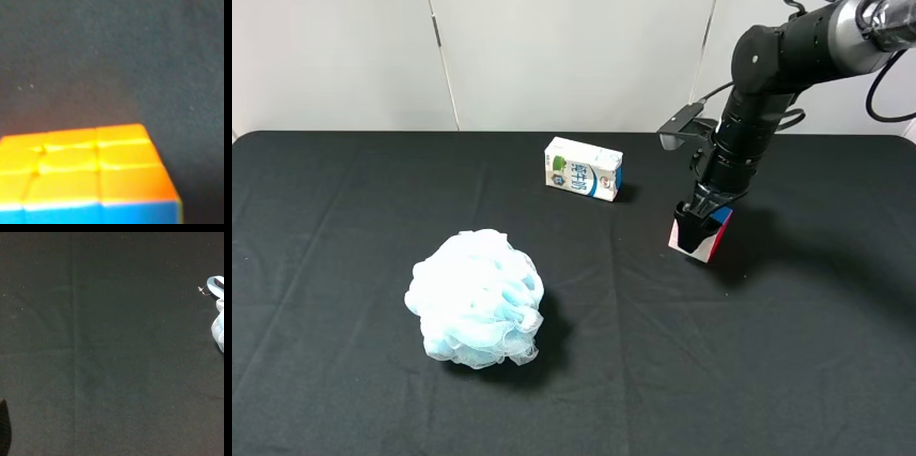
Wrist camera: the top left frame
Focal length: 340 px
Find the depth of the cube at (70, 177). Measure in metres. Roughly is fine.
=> 0.09 metres
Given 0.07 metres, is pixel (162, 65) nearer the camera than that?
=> no
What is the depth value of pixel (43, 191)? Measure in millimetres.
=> 88 millimetres
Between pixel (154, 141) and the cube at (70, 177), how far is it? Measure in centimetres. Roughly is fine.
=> 6 centimetres
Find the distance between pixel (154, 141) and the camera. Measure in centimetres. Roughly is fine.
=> 14 centimetres
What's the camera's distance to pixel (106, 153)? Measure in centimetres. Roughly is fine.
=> 11 centimetres
